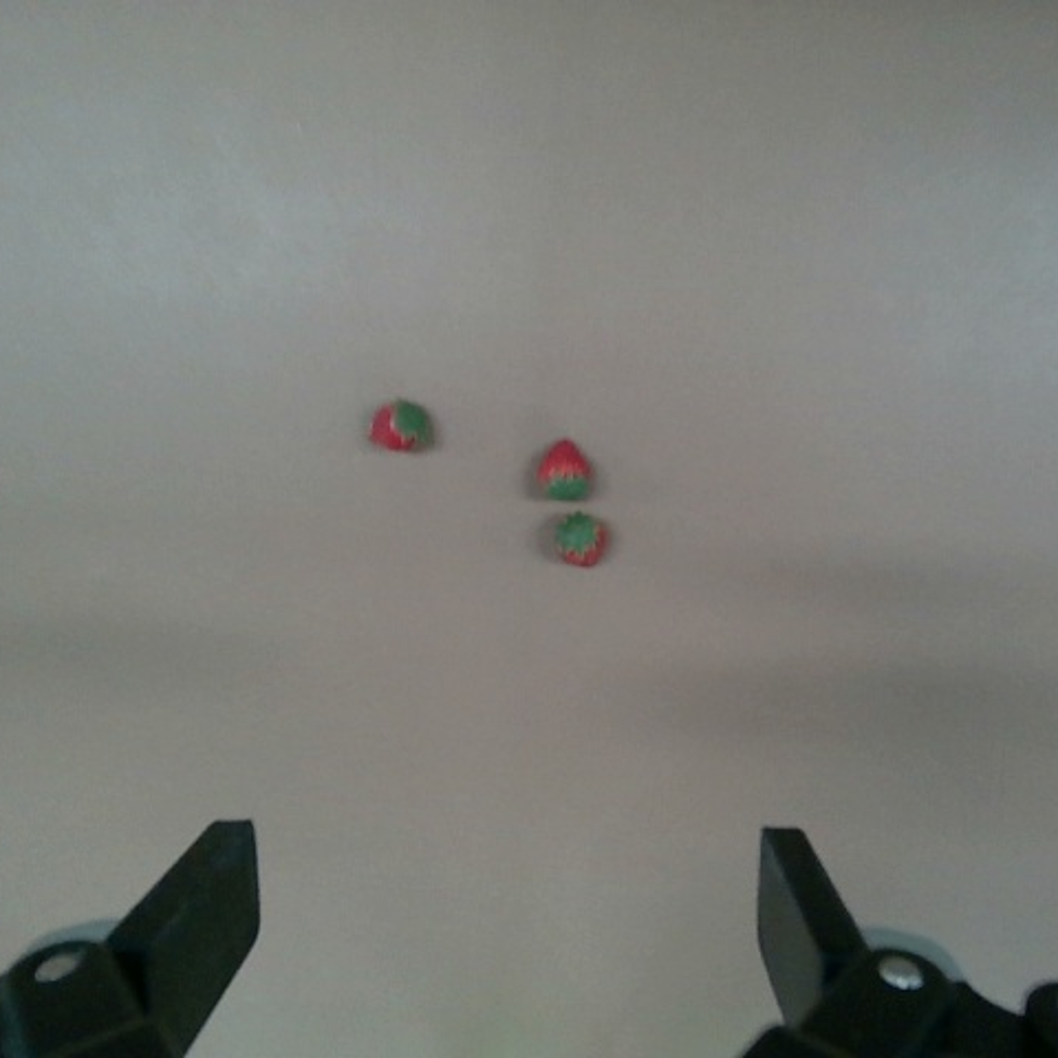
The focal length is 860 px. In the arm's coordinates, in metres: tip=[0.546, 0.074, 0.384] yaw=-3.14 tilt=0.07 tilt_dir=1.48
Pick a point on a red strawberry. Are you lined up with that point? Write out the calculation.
Red strawberry: at (563, 472)
Spot straight below the gripper: (553, 514)
Gap right in the picture ≈ 0.007 m
Gap up in the picture ≈ 0.028 m
Picture right, in the arm's axes = (cos(yaw), sin(yaw)) = (cos(-3.14), sin(-3.14)) = (-1.000, -0.002)
Picture up, in the arm's axes = (-sin(yaw), cos(yaw)) = (0.002, -1.000)
Move = gap right · picture right + gap up · picture up = 0.007 · (-1.000, -0.002) + 0.028 · (0.002, -1.000) = (-0.007, -0.028) m
New position = tip + move = (0.546, 0.074) + (-0.007, -0.028) = (0.539, 0.046) m
Distance to move = √((-0.007)² + (-0.028)²) = 0.029 m
Lined up (within 0.02 m)? 0.029 ≥ 0.02, so no
